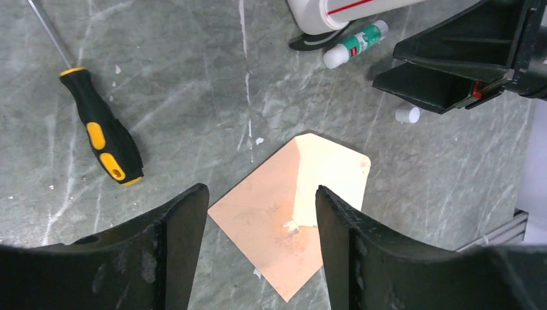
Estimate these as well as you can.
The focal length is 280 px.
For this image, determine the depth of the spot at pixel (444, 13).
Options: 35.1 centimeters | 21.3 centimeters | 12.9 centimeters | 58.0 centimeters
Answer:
35.1 centimeters
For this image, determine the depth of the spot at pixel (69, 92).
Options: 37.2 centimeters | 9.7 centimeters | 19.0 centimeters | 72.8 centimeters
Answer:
19.0 centimeters
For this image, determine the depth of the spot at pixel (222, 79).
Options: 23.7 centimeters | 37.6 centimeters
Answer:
23.7 centimeters
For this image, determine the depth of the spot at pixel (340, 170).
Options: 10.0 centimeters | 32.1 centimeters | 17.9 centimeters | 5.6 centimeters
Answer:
32.1 centimeters
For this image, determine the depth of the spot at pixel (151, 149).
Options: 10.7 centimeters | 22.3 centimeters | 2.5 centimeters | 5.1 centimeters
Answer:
22.3 centimeters
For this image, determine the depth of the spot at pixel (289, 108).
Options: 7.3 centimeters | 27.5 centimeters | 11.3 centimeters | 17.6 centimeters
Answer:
27.5 centimeters
